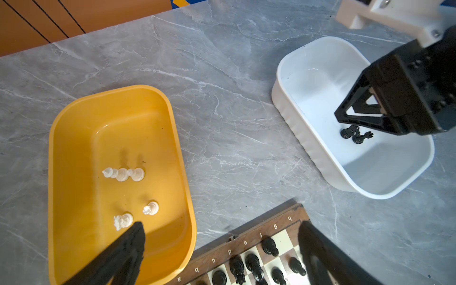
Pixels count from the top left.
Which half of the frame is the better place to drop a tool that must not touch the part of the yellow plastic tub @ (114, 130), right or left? Right.
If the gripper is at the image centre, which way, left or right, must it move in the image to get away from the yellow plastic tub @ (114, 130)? Right.
